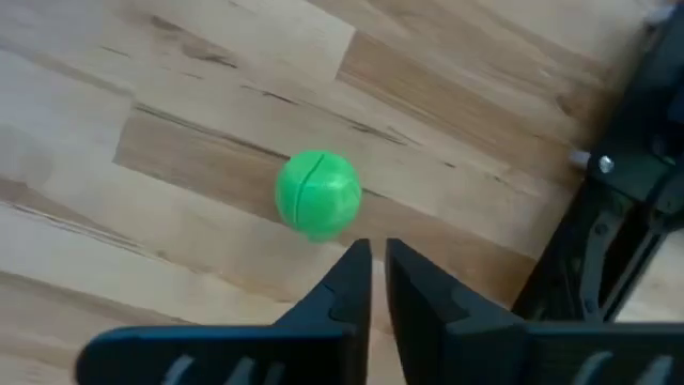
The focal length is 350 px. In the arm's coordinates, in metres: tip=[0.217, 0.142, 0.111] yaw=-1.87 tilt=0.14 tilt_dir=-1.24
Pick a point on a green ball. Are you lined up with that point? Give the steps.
Green ball: at (319, 195)
Going straight down, the gripper lands at: (347, 189)
Offset right in the image: about -0.015 m
Offset up in the image: about -0.002 m
Image right, in the arm's axes = (cos(yaw), sin(yaw)) = (cos(-1.87), sin(-1.87)) = (-0.295, -0.956)
Image up, in the arm's axes = (-sin(yaw), cos(yaw)) = (0.956, -0.295)
Move = offset right * image right + offset up * image up = -0.015 * (-0.295, -0.956) + (-0.002) * (0.956, -0.295) = (0.003, 0.015) m
Goal = tip + move = (0.217, 0.142) + (0.003, 0.015) = (0.220, 0.157) m
Distance to move = sqrt(0.003^2 + 0.015^2) = 0.015 m
Lined up (within 0.02 m)? 0.015 < 0.02, so yes
